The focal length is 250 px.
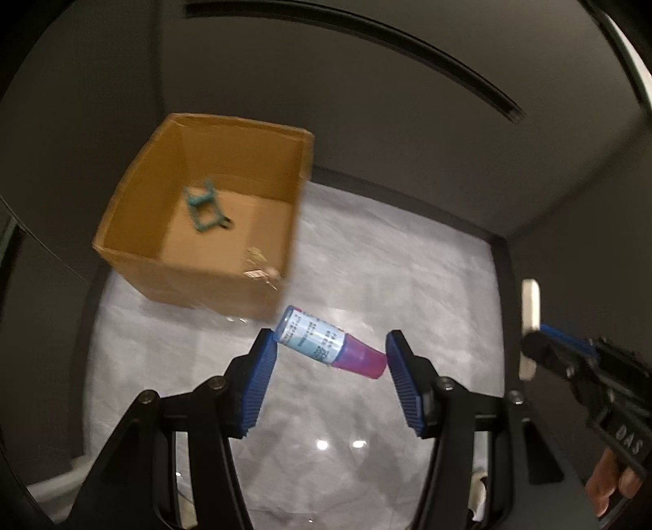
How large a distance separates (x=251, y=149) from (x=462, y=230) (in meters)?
0.660

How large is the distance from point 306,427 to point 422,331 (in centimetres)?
33.2

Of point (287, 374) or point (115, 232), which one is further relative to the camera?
point (287, 374)

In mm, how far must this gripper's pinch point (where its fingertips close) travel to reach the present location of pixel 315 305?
364

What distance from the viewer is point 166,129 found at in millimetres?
316

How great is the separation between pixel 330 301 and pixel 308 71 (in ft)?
1.450

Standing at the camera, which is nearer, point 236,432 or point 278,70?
point 236,432

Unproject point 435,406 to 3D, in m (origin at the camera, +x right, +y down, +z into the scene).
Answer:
(0.035, 0.045, 0.068)

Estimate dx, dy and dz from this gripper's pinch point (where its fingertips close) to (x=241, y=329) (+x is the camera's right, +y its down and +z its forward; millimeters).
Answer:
(-162, 76, 299)

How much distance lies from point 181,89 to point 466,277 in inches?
34.06

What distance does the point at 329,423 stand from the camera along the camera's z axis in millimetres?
402

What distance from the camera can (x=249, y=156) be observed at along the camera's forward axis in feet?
1.502

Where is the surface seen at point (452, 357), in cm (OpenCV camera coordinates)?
(30.5, 21.8, 53.6)

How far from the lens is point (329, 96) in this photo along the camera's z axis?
0.375 m

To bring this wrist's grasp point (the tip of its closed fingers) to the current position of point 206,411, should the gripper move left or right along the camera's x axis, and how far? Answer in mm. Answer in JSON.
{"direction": "left", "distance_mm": 36}

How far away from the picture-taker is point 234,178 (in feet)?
1.652

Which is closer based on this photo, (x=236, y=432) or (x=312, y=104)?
(x=236, y=432)

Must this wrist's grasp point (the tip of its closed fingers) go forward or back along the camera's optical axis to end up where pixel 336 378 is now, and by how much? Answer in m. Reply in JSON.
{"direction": "forward", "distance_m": 0.314}

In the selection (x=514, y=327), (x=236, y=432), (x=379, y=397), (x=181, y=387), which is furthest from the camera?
(x=514, y=327)

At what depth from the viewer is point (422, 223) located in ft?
2.235

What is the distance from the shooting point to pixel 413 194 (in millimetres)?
576

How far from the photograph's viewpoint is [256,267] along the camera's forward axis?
0.478 metres

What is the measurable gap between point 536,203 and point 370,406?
653 millimetres

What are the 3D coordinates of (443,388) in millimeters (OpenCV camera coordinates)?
(39, 41, 72)

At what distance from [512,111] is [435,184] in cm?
26.6

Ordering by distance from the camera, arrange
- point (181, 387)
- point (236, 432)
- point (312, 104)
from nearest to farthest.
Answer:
point (236, 432) → point (181, 387) → point (312, 104)

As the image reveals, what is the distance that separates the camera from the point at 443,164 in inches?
18.59
